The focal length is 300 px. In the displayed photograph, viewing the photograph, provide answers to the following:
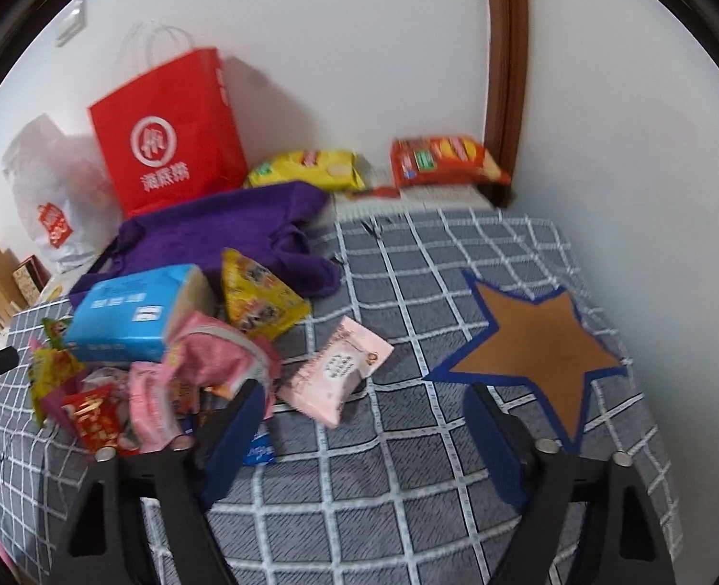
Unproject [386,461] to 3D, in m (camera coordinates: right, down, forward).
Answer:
(0.015, 0.097, 0.151)

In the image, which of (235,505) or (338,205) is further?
(338,205)

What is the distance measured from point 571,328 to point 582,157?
262 mm

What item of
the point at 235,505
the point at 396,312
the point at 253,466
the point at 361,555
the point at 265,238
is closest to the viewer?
the point at 361,555

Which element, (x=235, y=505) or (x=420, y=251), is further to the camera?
(x=420, y=251)

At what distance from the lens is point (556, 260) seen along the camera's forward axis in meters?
0.315

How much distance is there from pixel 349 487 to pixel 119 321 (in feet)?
0.705

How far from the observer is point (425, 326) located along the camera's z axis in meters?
0.231

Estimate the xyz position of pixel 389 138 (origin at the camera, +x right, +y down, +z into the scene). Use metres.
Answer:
(0.053, -0.280, 0.484)

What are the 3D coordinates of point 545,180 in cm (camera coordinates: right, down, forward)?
(30.4, -18.7, 39.1)

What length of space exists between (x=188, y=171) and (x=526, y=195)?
0.569 meters

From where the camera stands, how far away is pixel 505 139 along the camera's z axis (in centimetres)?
44.9

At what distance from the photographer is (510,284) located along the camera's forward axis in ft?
0.862

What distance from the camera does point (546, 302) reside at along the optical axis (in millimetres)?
241

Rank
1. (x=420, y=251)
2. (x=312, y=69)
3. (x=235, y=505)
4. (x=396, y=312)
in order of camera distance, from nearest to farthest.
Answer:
(x=235, y=505) < (x=396, y=312) < (x=420, y=251) < (x=312, y=69)

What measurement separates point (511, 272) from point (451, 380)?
0.491 feet

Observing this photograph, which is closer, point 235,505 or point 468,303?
point 235,505

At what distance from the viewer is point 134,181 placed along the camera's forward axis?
14.13 inches

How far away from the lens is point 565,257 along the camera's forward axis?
0.324 metres

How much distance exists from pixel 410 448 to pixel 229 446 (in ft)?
0.398

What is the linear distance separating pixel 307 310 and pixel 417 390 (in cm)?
11.9

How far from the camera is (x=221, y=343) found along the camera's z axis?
0.168 meters

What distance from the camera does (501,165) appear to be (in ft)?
1.603
